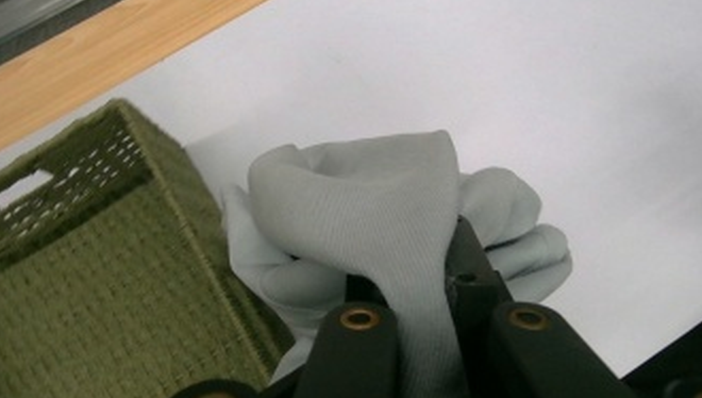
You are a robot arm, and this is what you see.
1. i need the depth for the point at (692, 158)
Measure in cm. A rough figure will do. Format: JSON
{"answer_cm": 44}
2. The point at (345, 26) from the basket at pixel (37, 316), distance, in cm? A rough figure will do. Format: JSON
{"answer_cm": 40}
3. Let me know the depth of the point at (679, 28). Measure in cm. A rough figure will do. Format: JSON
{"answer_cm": 47}
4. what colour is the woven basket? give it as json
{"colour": "olive green"}
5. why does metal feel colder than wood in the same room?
metal conducts heat away from your hand faster than wood does.
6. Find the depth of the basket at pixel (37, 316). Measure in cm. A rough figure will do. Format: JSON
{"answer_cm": 43}
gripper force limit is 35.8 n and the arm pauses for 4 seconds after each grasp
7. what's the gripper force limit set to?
35.8 n
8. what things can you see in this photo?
there's a woven basket, a bunched-up piece of fabric, a black gripper, a pale tabletop and a strip of wood.
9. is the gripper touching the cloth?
yes, it is
